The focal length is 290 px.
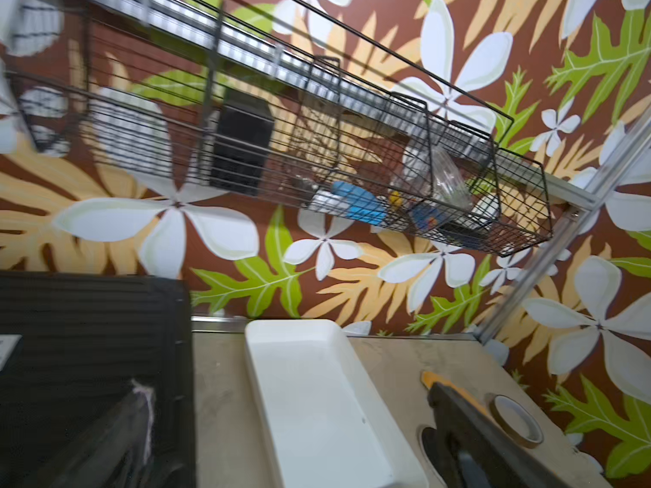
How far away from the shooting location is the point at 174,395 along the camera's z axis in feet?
0.883

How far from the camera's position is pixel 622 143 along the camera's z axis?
2.141 ft

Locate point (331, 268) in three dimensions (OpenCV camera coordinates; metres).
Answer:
(0.008, 0.041, 0.519)

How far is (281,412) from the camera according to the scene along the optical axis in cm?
40.1

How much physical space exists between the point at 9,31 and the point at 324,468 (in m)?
0.545

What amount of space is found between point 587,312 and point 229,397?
76.1 centimetres

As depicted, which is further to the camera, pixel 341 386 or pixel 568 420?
pixel 568 420

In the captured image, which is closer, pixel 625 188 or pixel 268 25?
pixel 268 25

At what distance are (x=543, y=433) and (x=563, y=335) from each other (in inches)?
8.89

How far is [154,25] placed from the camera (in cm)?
25.7

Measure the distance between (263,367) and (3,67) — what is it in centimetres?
44.6

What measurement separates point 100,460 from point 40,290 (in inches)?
13.89

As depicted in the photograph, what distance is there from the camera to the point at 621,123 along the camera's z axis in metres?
0.622

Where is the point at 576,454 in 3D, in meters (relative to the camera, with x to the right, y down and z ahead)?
(0.460, 0.366, 0.590)

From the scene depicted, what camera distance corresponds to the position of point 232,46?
0.965ft

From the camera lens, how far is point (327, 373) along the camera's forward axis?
49.6 centimetres

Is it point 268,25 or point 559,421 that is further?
point 559,421

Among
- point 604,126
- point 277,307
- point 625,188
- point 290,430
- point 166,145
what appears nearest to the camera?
point 166,145

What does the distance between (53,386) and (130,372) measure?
2.35 inches

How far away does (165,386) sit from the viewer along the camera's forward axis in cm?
27.3

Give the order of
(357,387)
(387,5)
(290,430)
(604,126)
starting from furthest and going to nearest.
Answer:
(604,126)
(357,387)
(290,430)
(387,5)

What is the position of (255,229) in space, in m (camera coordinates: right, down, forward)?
(-0.107, -0.020, 0.424)

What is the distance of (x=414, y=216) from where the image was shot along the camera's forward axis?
0.342 metres
